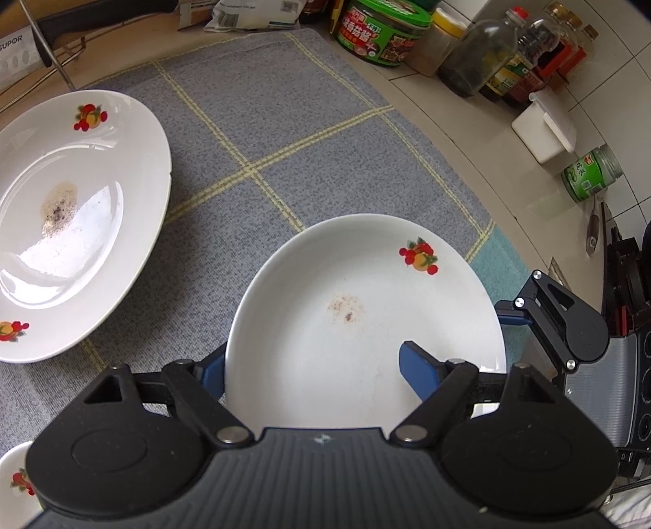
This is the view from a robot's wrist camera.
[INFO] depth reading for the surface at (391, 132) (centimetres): 25.8
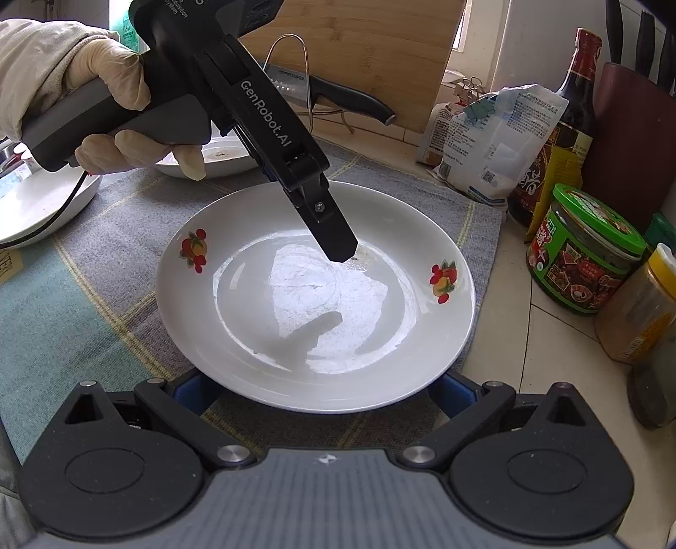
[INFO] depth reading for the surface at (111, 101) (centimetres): 11.7
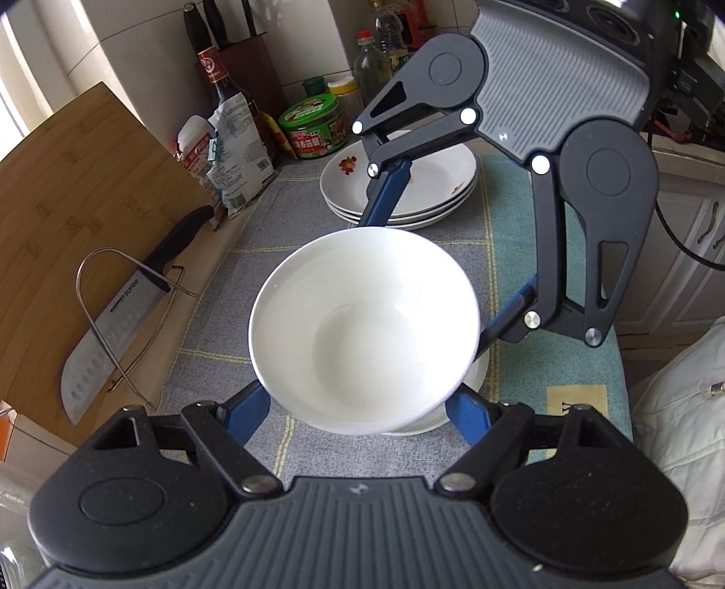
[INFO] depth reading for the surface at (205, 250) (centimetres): 44.1
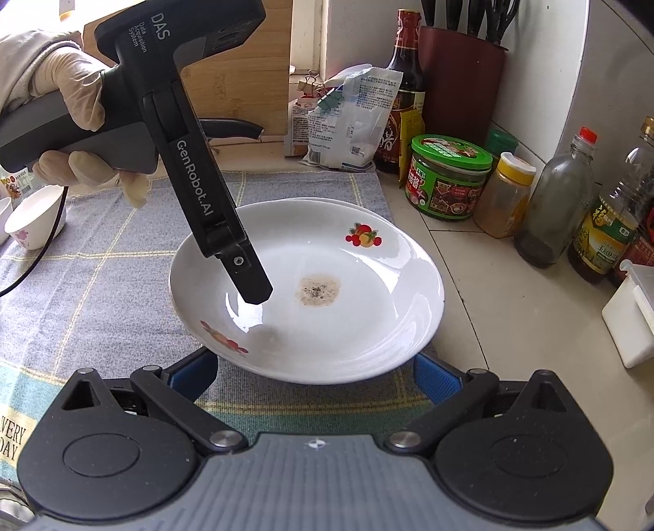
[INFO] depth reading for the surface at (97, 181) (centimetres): 13.8
